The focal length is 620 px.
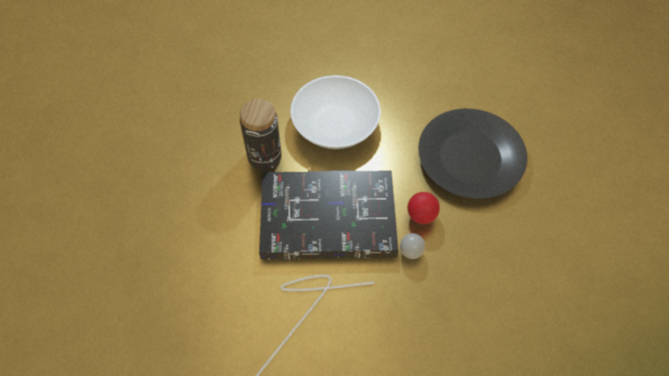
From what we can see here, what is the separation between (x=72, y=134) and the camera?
1188 millimetres

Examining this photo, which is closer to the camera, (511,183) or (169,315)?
(169,315)

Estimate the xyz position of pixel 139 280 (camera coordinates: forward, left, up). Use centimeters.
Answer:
(103.6, 32.6, -15.4)

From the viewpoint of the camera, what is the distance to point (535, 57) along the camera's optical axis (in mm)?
1295

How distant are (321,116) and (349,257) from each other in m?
0.305

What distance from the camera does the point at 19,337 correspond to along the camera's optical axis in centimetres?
98.5

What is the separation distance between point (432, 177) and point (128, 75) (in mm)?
652

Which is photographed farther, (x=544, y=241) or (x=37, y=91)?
(x=37, y=91)

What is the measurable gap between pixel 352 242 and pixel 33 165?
61.4 centimetres

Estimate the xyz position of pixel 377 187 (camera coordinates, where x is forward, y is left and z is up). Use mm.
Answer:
(1100, -76, 1)

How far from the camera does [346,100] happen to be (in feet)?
4.003

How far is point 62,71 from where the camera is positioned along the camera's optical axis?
4.166 ft

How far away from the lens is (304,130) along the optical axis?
1170mm

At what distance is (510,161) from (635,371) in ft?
1.339

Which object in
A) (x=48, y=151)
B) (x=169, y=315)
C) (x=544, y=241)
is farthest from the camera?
(x=48, y=151)

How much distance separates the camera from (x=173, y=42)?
1.311m

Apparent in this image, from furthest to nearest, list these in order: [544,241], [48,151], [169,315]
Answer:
[48,151] > [544,241] > [169,315]

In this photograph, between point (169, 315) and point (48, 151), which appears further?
point (48, 151)

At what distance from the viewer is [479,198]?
1.096 metres

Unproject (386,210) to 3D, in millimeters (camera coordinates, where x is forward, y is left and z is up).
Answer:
(1077, -90, -38)

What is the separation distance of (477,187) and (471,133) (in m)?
0.124

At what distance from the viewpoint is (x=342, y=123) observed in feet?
3.937

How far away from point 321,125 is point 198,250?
33.7 centimetres
